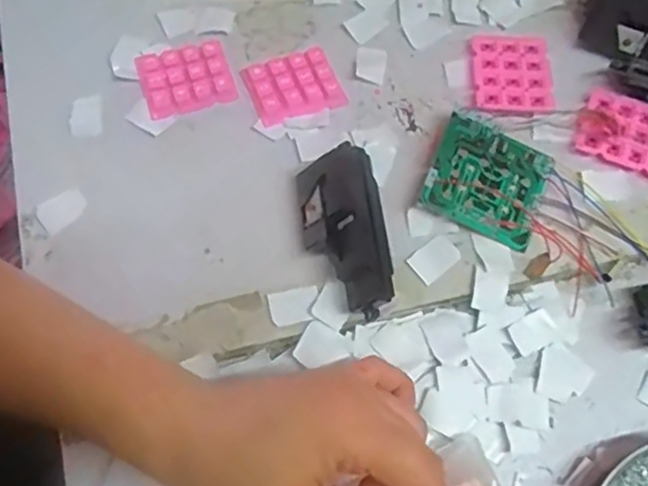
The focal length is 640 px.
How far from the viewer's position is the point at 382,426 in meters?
0.264

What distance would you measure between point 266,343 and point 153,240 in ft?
0.309

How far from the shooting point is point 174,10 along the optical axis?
44.4 cm

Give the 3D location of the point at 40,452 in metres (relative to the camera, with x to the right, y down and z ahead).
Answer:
(-0.174, 0.129, 0.382)

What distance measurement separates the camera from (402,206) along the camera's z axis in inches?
15.57

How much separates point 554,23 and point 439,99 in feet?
0.347

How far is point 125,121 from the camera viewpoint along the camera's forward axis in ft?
1.351

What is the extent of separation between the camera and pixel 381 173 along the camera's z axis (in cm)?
40.3

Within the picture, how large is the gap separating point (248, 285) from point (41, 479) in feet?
0.570

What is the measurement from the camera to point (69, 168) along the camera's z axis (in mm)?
393

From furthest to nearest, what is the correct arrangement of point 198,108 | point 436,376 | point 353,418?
point 198,108 > point 436,376 > point 353,418

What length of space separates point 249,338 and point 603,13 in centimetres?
31.8

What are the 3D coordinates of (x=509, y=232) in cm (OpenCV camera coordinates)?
(11.2, -0.7, 39.3)

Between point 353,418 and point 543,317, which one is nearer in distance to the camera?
point 353,418

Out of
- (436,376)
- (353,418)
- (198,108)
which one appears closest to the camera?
(353,418)

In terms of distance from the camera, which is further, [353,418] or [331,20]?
[331,20]

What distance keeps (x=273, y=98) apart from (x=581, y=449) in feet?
0.912

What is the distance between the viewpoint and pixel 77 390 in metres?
0.281

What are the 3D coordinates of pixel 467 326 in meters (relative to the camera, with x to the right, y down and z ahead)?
(0.084, 0.049, 0.378)

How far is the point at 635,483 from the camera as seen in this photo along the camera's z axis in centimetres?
35.0

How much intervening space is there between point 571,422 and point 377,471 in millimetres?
161

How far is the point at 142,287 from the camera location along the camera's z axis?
0.370 m

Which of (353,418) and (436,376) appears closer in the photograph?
(353,418)
